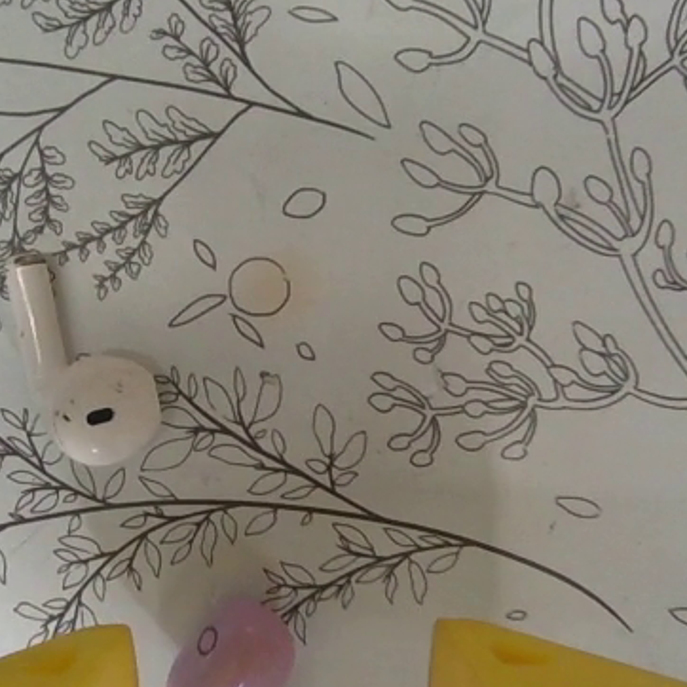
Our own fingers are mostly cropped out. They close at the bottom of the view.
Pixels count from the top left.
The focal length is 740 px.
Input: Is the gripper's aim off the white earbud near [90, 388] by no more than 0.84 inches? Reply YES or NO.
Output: NO
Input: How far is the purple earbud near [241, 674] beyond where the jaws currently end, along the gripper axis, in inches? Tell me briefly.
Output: About 0.5 inches, forward only.
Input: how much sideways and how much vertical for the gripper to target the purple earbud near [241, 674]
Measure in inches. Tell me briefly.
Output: I'd say 0.2 inches to the left and 0.6 inches down.
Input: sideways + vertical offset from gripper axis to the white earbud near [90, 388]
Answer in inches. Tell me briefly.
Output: You'd move 1.0 inches to the left and 1.1 inches up.
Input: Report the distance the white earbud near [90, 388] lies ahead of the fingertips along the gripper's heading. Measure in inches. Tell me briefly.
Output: 0.9 inches more.
